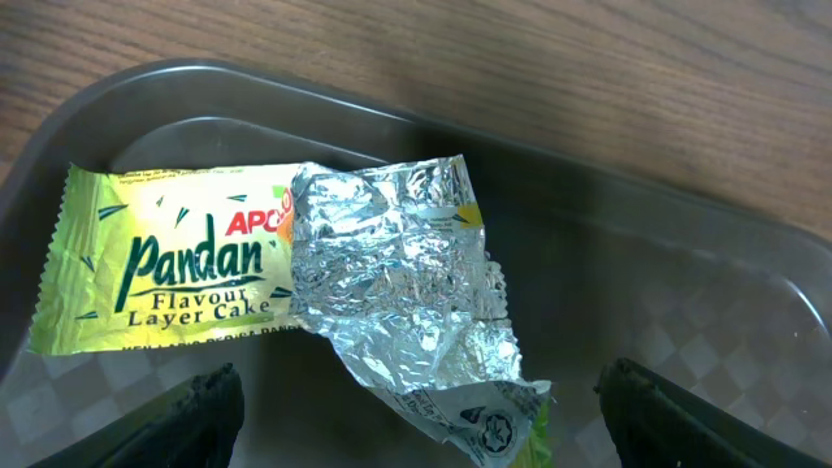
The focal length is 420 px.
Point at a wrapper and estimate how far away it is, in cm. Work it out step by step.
Position in the image: (339, 254)
Opposite edges: (63, 207), (508, 321)
Size in pixels = √((508 - 63)² + (321 - 207)²) = 459 px
Actual size ≈ 13.6 cm
Distance = focal length × actual size / size in pixels = 420 × 13.6 / 459 = 12.4 cm
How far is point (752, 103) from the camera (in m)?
0.19
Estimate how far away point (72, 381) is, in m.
0.12
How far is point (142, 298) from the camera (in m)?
0.12
